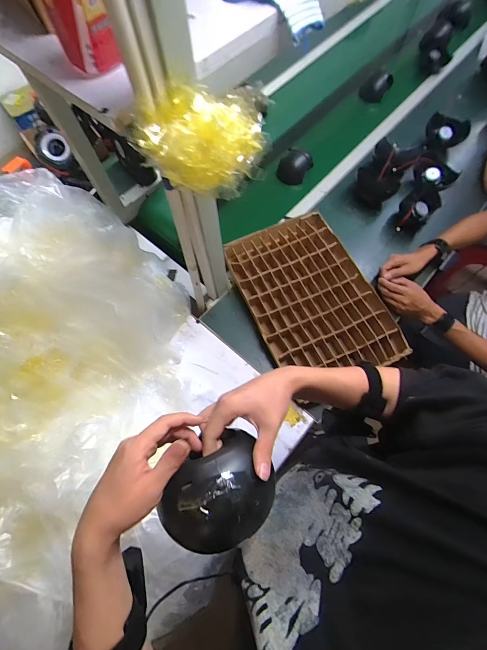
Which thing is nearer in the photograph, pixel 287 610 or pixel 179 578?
pixel 287 610

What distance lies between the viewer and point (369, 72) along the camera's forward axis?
3.713 feet

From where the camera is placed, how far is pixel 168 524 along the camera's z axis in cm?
30.0

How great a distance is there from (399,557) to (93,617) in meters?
0.266

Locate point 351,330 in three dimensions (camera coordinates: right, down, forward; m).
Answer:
(0.268, 0.013, 0.738)

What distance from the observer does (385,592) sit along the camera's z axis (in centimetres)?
22.4

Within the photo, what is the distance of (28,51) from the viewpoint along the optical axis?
0.393m

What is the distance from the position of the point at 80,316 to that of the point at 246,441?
525 millimetres

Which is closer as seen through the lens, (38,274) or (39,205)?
(38,274)

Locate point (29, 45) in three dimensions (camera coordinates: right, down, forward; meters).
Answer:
(-0.287, -0.373, 0.397)

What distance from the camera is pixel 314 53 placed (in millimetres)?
1235

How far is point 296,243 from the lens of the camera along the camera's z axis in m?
0.826

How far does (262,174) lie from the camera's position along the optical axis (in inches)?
40.17

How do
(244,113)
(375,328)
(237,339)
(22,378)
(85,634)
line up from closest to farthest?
1. (85,634)
2. (244,113)
3. (22,378)
4. (375,328)
5. (237,339)

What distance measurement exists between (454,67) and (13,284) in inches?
65.74

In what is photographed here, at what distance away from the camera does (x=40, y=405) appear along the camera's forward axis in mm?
635

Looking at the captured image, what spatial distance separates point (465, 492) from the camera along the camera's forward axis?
0.231m

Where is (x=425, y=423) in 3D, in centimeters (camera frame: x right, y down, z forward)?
(20.8, 11.3, 33.9)

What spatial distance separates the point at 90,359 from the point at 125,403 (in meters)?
0.137

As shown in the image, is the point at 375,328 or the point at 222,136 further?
the point at 375,328

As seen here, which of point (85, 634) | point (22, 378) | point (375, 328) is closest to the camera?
point (85, 634)

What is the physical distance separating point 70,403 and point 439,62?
166.2 cm

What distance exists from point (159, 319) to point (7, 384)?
33.3cm
